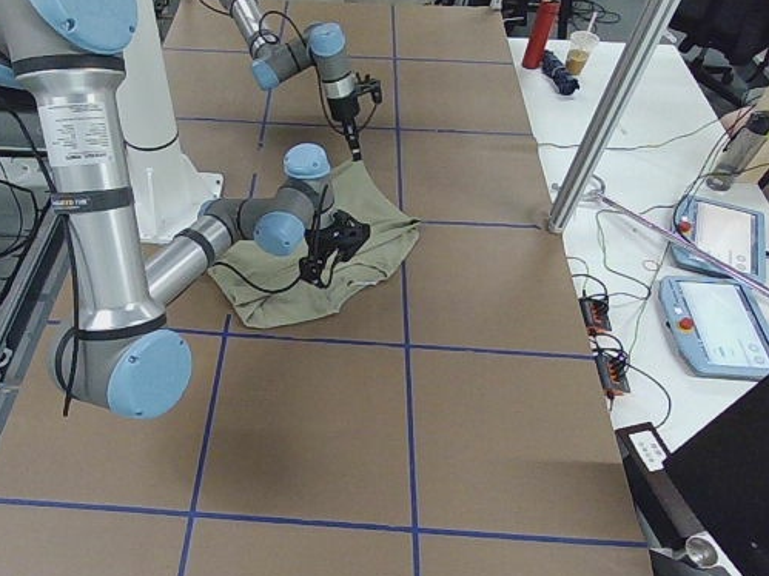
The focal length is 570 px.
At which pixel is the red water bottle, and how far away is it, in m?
(541, 33), 1.974 m
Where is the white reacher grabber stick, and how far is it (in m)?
(677, 241), 1.528 m
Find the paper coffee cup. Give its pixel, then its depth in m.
(583, 43), 2.010 m
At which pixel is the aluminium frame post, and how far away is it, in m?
(655, 19), 1.015 m
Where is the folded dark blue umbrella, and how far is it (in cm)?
(552, 66), 203.2 cm
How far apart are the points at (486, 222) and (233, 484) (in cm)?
92.7
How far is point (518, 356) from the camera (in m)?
1.225
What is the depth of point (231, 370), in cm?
119.6
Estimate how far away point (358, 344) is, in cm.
123.6
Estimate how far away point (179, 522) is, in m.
1.010
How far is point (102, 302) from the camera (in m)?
0.677
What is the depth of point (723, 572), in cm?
105.2
